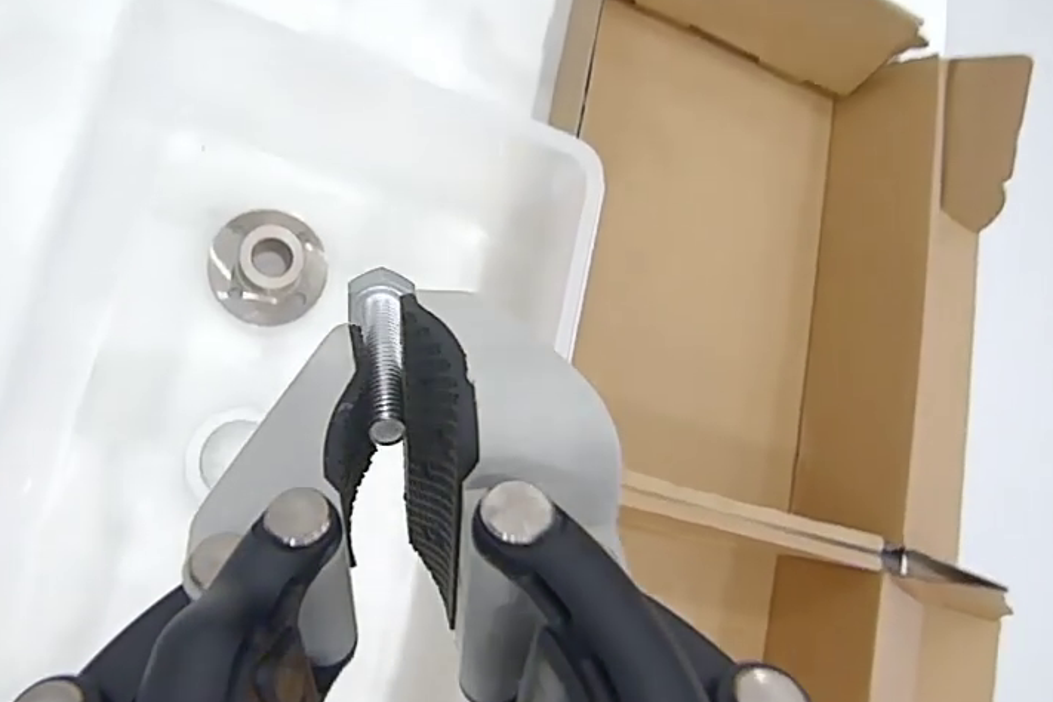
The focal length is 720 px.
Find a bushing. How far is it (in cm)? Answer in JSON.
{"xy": [261, 262], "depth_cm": 33.8}
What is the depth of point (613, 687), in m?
0.070
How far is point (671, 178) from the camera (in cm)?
42.8
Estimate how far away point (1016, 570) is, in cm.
140.7
